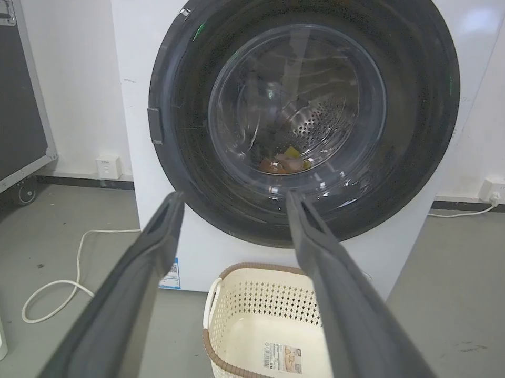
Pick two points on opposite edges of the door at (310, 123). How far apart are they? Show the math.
Physical size ≈ 48.8 cm
Opposite edges: (151, 123), (454, 123)
Size in pixels = 454 - 151 = 303 px
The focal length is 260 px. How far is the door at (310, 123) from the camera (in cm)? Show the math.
Distance = focal length * physical size / size in pixels = 260 * 48.8 / 303 = 41.9 cm
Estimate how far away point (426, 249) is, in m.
0.893
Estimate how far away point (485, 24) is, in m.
0.369
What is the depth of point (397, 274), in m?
0.605
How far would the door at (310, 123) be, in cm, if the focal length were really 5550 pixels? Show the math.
Distance = focal length * physical size / size in pixels = 5550 * 48.8 / 303 = 893.9 cm
